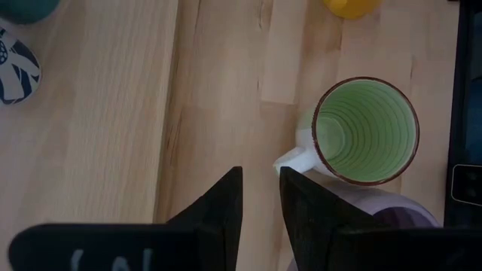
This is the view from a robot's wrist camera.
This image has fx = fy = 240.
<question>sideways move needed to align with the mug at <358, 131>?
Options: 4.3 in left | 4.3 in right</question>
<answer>4.3 in right</answer>
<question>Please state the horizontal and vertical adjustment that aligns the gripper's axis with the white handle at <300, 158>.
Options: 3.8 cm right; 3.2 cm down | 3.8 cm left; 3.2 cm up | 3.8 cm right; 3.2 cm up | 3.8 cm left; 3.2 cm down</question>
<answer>3.8 cm right; 3.2 cm down</answer>
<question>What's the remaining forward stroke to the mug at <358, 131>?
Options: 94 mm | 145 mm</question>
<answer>145 mm</answer>
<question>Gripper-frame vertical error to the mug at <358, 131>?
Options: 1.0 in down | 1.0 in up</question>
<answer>1.0 in down</answer>
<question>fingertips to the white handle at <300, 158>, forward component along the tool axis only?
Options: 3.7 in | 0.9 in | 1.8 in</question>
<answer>3.7 in</answer>
